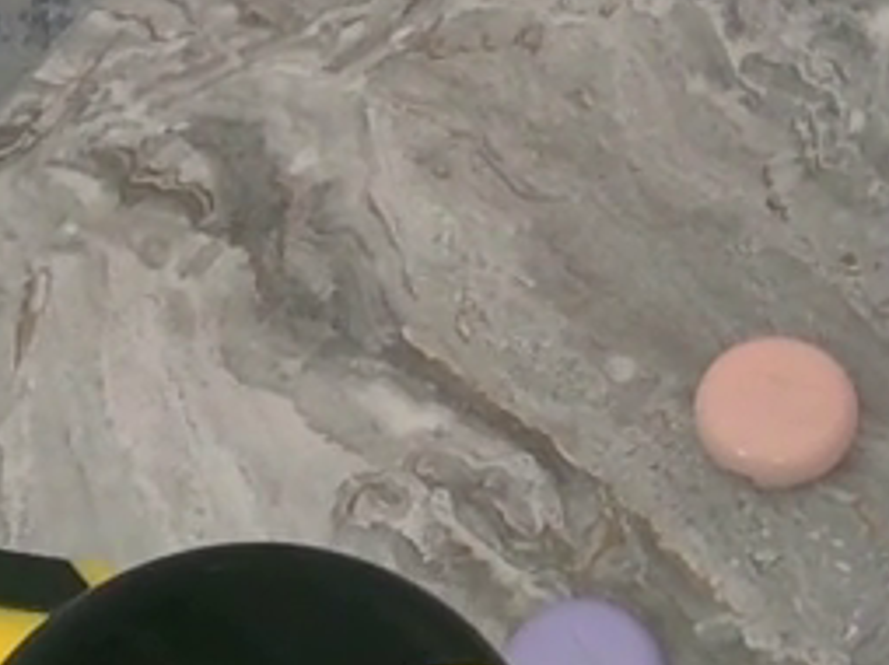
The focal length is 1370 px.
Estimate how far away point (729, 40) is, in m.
0.541
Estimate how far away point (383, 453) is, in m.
0.495
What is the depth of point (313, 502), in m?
0.495
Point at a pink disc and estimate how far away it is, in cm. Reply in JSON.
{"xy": [778, 411], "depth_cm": 42.6}
